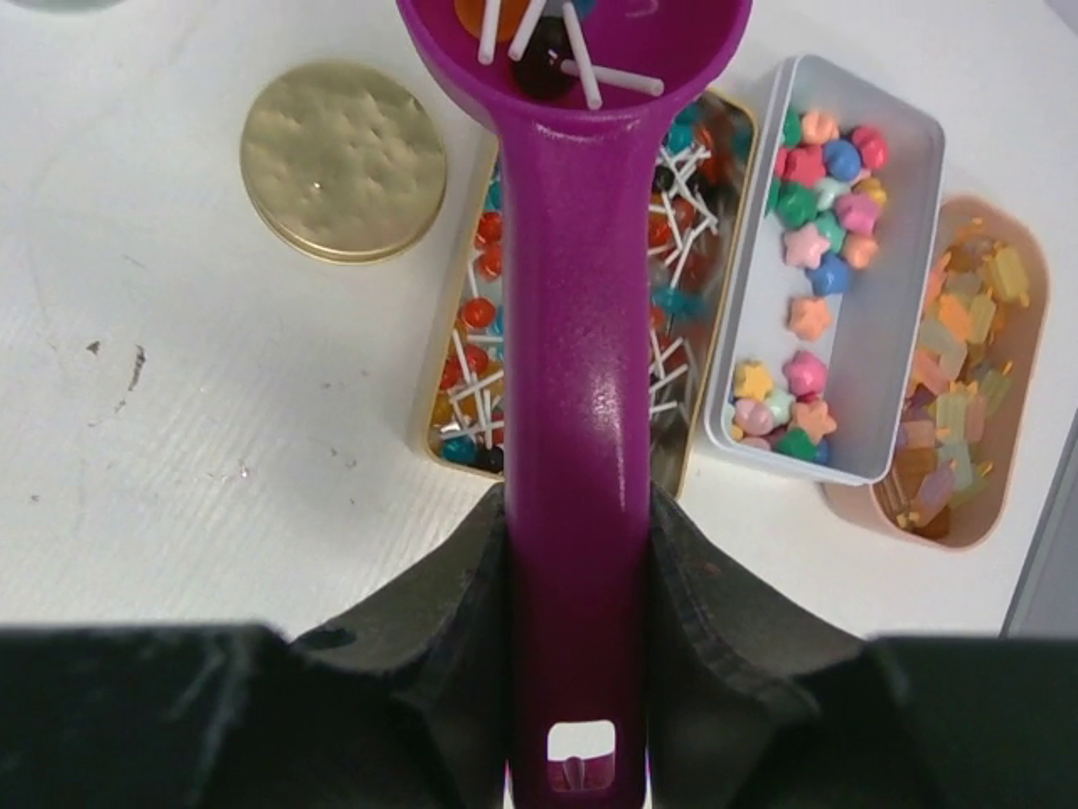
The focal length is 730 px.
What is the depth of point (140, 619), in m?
0.281
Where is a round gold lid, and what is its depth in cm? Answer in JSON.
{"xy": [344, 152], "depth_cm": 30.2}
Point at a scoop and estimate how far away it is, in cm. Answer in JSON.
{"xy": [576, 150], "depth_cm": 11.0}
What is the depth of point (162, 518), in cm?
28.5
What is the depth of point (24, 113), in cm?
27.1
